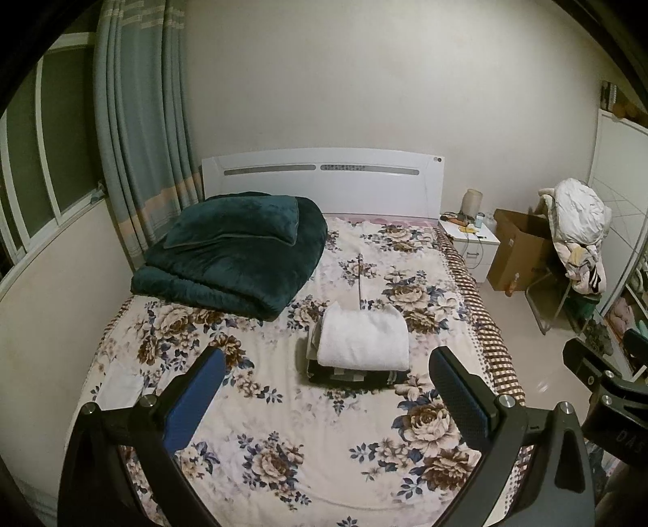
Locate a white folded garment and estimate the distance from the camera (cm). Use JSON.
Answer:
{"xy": [363, 337], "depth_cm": 67.6}

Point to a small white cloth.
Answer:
(121,384)

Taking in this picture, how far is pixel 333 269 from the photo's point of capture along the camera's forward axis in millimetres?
1218

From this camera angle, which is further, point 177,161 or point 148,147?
point 177,161

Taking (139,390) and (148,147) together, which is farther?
(148,147)

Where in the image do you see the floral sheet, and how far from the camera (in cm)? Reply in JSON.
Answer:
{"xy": [284, 404], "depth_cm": 67.8}

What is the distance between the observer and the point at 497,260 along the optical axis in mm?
1763

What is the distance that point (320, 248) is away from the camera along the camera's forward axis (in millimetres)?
1323

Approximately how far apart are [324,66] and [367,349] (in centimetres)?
169.6

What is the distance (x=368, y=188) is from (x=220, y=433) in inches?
65.23

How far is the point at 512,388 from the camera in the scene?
64.9 cm

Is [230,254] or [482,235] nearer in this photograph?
[230,254]

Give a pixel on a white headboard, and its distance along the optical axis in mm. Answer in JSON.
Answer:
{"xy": [324, 178], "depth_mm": 1658}

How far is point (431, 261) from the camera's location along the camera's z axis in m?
1.277

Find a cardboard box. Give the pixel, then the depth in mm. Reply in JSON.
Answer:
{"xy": [518, 251], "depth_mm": 1524}

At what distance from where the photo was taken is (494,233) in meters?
1.761

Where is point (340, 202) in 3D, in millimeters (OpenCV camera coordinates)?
(97, -525, 1741)

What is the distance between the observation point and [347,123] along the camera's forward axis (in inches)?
57.62

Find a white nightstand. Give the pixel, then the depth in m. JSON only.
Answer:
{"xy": [472, 247], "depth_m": 1.574}

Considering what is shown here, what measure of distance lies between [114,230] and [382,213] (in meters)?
1.816

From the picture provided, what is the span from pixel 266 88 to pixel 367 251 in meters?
1.309

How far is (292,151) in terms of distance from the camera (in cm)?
157.3

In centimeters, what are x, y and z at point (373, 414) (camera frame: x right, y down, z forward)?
(13.7, 41.1, 64.9)
